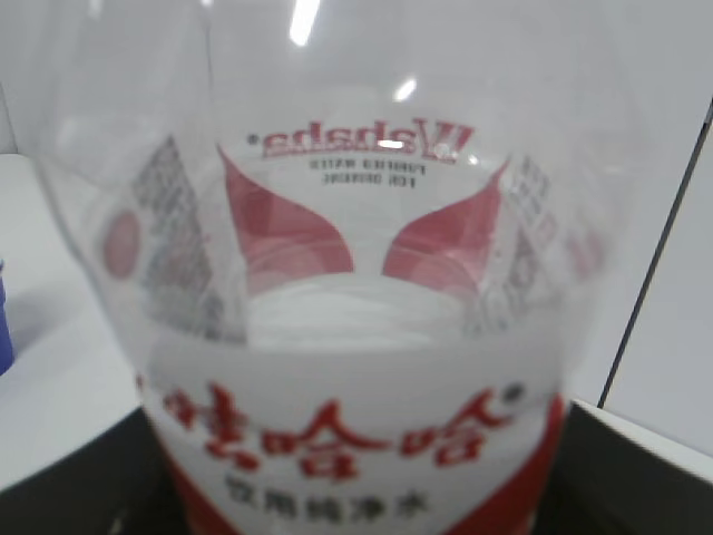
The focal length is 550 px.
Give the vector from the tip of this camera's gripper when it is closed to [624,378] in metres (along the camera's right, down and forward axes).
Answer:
(0.186, 0.066, 0.263)

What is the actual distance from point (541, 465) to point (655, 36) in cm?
29.7

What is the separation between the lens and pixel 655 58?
29.9 centimetres

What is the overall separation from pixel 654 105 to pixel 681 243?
0.084m

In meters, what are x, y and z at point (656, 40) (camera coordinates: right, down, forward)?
(0.159, -0.111, 0.296)

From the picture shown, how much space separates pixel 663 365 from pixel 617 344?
0.029 meters

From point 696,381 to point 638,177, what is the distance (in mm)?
142

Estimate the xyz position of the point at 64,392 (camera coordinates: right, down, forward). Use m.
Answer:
(-0.215, 0.106, 0.402)

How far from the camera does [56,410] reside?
38.7cm

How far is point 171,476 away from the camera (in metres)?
0.070

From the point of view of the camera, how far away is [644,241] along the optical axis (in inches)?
13.41

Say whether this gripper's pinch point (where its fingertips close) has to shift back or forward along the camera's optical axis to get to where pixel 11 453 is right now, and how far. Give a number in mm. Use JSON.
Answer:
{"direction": "forward", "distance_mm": 234}

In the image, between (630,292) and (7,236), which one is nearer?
(630,292)

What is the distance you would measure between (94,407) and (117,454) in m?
0.366

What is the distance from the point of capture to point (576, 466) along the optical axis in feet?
0.226

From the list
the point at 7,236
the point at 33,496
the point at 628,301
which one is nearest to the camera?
the point at 33,496

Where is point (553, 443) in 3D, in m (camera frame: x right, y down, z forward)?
(0.026, 0.027, 0.075)

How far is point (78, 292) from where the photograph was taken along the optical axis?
0.509 m

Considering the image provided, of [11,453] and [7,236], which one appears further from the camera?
[7,236]

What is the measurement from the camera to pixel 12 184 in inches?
27.73

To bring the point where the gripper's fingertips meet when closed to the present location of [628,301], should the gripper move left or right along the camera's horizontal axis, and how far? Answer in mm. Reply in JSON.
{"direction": "right", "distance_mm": 178}

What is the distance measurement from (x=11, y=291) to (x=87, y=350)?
0.127m

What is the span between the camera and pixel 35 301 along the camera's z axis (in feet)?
1.624

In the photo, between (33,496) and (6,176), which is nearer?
(33,496)

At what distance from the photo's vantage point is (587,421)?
80 millimetres

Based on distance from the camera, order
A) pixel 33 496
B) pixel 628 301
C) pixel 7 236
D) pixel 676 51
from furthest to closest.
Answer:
pixel 7 236, pixel 628 301, pixel 676 51, pixel 33 496

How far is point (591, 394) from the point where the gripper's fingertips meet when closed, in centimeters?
34.0
